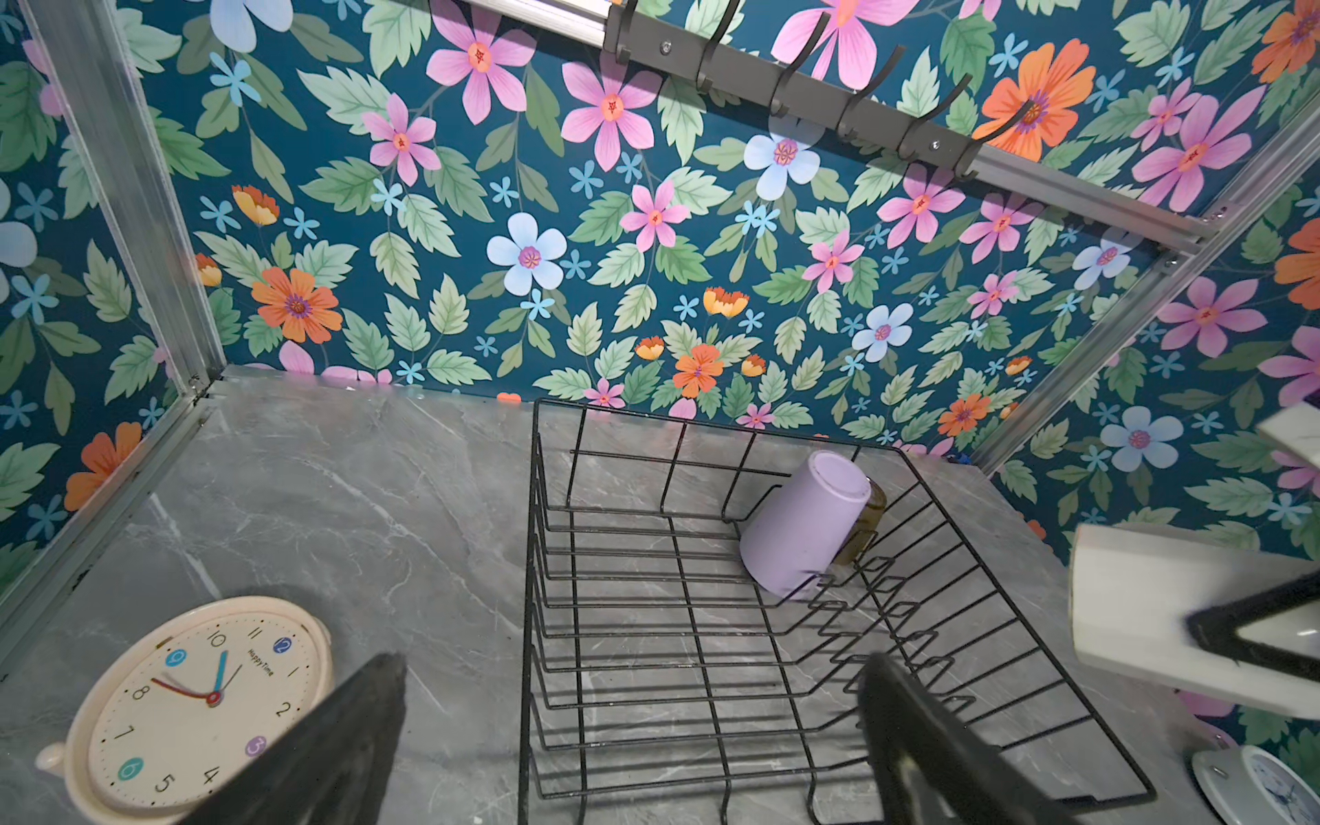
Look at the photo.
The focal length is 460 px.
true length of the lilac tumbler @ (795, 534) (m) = 0.146
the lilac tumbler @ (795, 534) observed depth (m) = 0.433
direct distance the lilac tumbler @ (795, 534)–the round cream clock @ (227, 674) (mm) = 443
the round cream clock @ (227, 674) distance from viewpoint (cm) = 30.2
